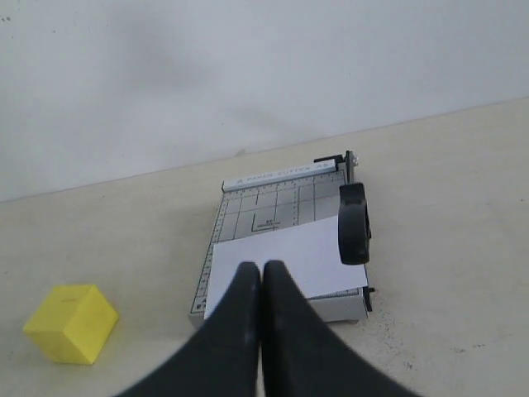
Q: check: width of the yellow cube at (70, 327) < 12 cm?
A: yes
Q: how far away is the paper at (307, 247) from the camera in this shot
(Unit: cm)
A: 44 cm
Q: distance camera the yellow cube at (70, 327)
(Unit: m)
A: 0.43 m
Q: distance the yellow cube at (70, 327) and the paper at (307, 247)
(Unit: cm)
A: 26 cm
